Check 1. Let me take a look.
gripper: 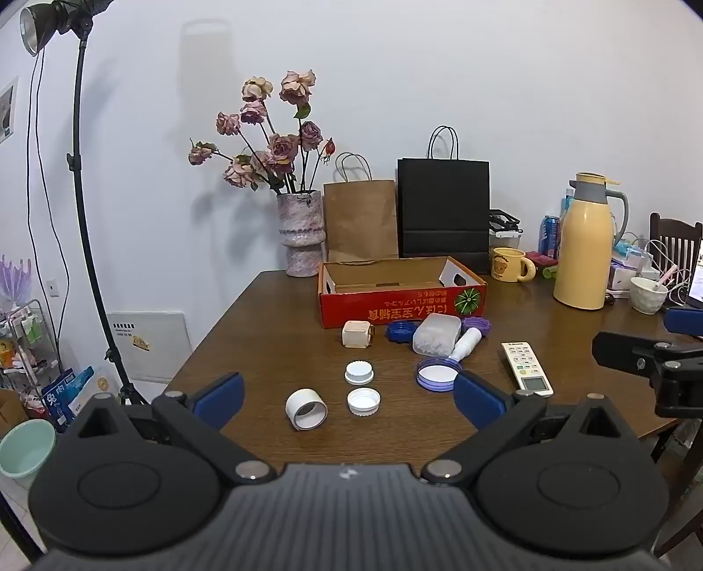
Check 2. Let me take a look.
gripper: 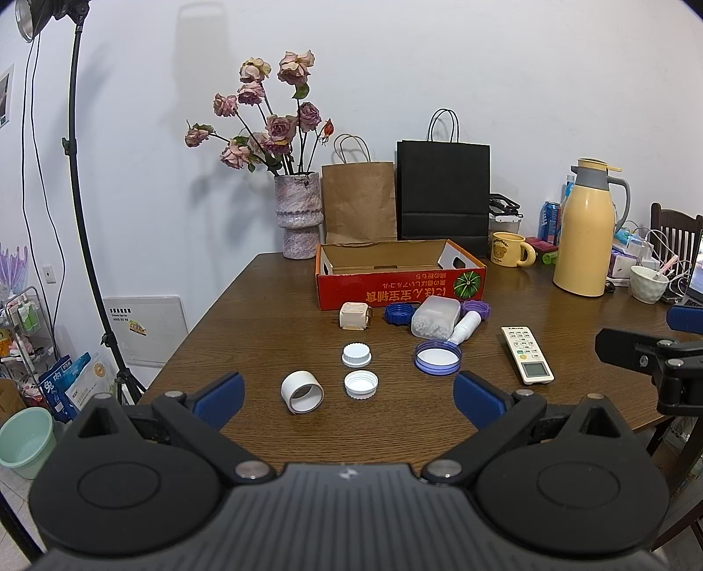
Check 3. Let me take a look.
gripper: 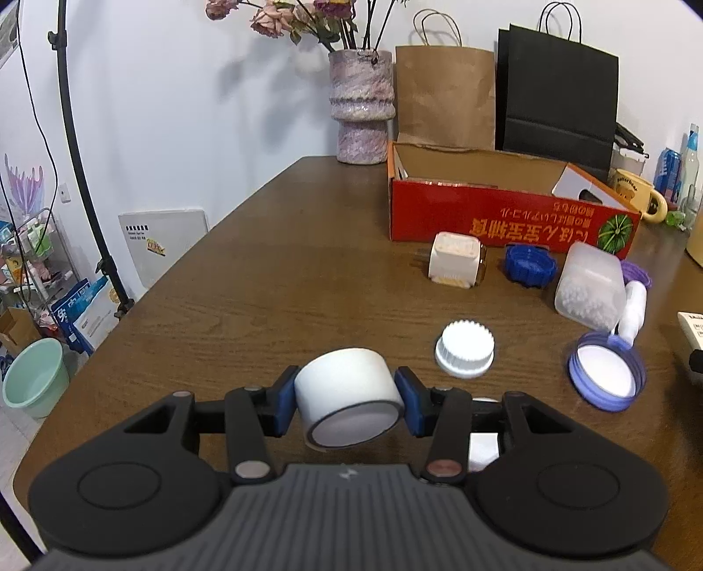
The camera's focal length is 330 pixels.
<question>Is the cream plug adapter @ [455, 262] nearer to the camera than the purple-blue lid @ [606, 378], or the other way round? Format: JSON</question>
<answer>{"value": "purple-blue lid"}</answer>
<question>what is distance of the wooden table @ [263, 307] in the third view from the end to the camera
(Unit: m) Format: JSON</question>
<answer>{"value_m": 0.741}</answer>
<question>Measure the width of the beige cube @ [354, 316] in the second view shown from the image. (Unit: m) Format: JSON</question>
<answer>{"value_m": 0.052}</answer>
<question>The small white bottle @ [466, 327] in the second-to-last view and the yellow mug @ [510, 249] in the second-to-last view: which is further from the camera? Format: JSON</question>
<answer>{"value": "yellow mug"}</answer>
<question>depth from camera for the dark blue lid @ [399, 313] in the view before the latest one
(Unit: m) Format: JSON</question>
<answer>{"value_m": 0.571}</answer>
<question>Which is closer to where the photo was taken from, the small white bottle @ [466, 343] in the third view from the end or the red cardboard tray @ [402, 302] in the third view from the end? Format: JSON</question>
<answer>{"value": "small white bottle"}</answer>
